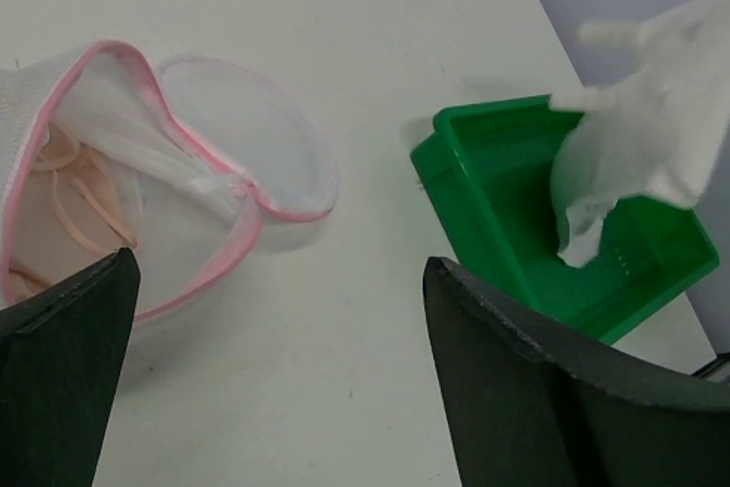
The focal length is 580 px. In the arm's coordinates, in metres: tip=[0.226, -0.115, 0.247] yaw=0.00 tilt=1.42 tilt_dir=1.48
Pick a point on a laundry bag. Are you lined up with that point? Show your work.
Laundry bag: pixel (126, 186)
Going straight down, the gripper lands at: (78, 402)
Offset right in the image ≈ -0.002 m
Offset up in the image ≈ 0.126 m
Image right, in the arm's axes = (cos(yaw), sin(yaw)) = (cos(0.00), sin(0.00)) = (1.000, 0.000)
Image up, in the arm's axes = (-sin(yaw), cos(yaw)) = (0.000, 1.000)
Move = offset right · image right + offset up · image up = -0.002 · (1.000, 0.000) + 0.126 · (0.000, 1.000) = (-0.002, 0.126) m
New position = tip + move = (0.226, -0.115) + (-0.002, 0.126) = (0.224, 0.011) m
Distance to move = √((-0.002)² + 0.126²) = 0.126 m
Lined up (within 0.02 m)? 0.126 ≥ 0.02, so no
